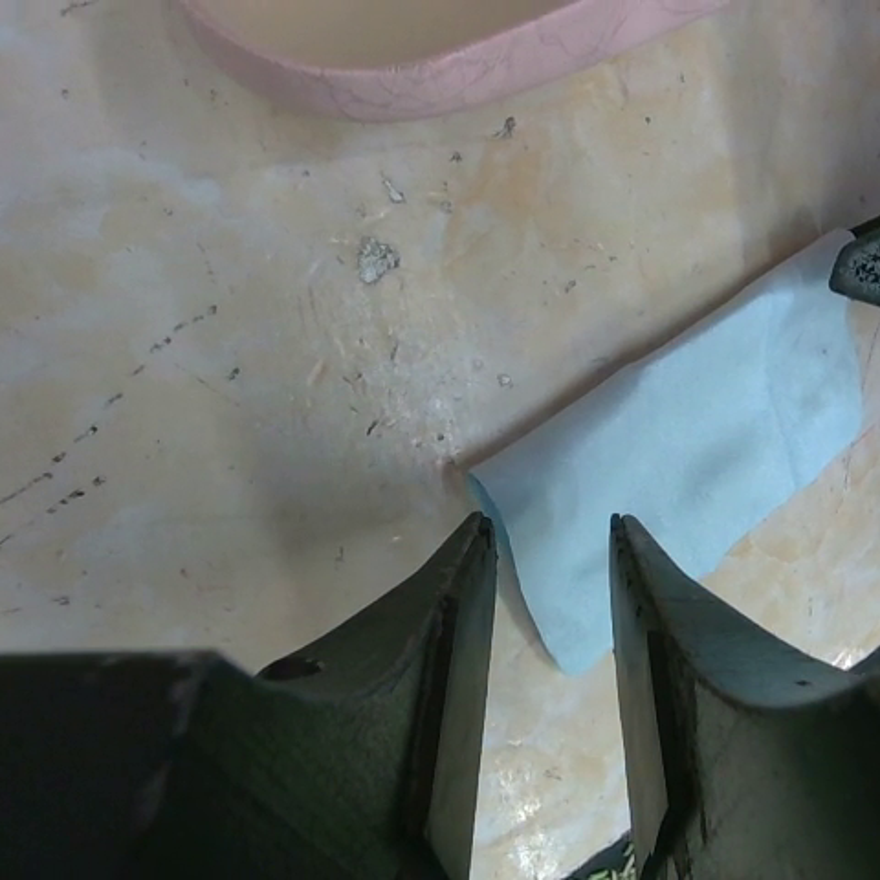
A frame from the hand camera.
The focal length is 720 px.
To bring the tool in line with the light blue cloth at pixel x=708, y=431, nudge it right.
In the gripper's forward direction, the gap from the tips to the light blue cloth measures 47 mm.
